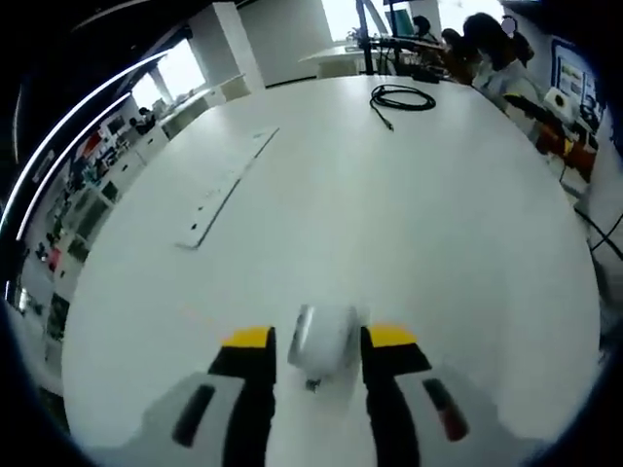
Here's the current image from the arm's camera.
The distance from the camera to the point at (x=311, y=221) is 210 mm.
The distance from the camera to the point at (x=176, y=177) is 376 mm.
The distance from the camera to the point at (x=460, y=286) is 135 mm.
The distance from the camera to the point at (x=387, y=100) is 356 mm.
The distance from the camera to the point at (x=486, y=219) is 163 mm.
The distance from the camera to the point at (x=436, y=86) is 442 mm.
